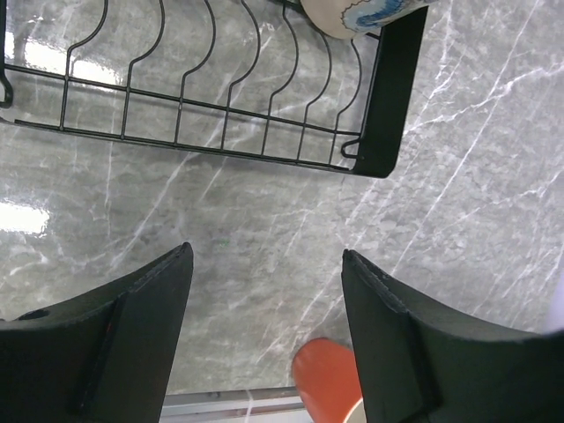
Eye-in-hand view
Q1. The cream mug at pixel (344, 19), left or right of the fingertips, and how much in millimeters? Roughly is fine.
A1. Right 51 millimetres

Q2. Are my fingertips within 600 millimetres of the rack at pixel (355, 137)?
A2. Yes

